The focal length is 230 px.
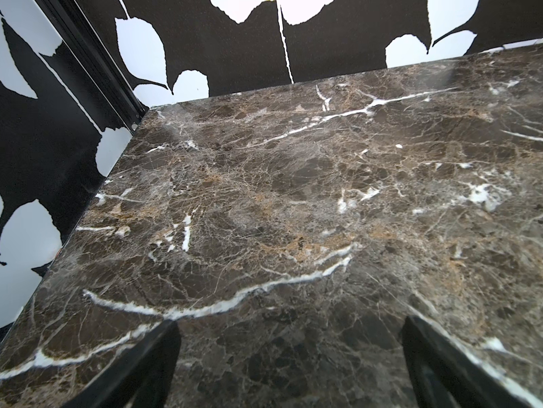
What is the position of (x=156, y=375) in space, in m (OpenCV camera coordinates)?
(-0.041, 0.057, 0.086)

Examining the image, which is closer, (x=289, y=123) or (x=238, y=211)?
(x=238, y=211)

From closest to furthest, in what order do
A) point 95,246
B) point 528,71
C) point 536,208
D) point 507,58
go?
point 536,208
point 95,246
point 528,71
point 507,58

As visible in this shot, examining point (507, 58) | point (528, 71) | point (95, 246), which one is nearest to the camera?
point (95, 246)

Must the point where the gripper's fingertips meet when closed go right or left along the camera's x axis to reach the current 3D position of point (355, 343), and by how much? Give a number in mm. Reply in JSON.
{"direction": "right", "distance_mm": 46}

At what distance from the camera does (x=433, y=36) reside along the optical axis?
13.18 inches

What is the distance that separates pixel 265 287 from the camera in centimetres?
17.7

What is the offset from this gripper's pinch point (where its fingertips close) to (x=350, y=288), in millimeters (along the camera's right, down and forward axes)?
(50, 9, 67)

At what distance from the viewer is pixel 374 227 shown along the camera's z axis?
0.187 meters

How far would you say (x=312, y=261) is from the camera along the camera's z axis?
0.595 feet

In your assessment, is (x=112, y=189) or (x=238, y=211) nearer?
(x=238, y=211)

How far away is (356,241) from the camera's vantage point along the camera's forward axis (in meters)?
0.183

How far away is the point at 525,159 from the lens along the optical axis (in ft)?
0.636

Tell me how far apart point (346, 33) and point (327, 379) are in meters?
0.407

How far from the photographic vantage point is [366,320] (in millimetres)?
149

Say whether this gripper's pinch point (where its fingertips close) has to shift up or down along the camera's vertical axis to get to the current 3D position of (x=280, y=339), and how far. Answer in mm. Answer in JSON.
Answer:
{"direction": "down", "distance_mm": 36}

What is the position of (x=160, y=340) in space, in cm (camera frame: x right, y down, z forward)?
(-4.0, 4.6, 8.7)

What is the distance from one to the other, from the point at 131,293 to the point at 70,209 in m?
0.207

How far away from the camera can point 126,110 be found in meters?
0.417

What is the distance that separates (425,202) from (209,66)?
371 mm

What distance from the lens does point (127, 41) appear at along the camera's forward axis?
1.191 feet

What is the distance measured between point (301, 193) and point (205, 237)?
3.86 inches

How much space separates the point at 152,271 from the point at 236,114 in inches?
8.93

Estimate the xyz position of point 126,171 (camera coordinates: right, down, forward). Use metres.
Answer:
(-0.183, -0.039, 0.303)

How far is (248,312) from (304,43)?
365 mm

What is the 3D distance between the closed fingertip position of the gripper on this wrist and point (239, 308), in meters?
0.085

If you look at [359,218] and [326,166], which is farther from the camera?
[326,166]
